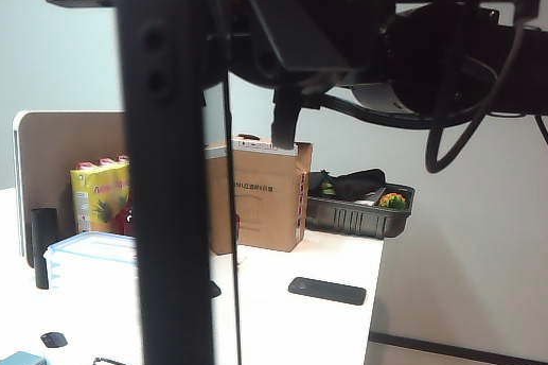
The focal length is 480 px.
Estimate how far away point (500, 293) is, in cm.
219.0
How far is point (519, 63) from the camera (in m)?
0.280
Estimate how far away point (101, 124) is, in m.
1.137
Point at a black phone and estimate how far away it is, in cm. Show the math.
Location: (301, 285)
Edges: (291, 283), (365, 297)
Apparent size = sqrt((365 - 291)^2 + (297 - 283)^2) = 75 px
Actual size: about 16.4 cm
Depth = focal length * actual size / apparent size = 480 * 16.4 / 75 = 105.0 cm
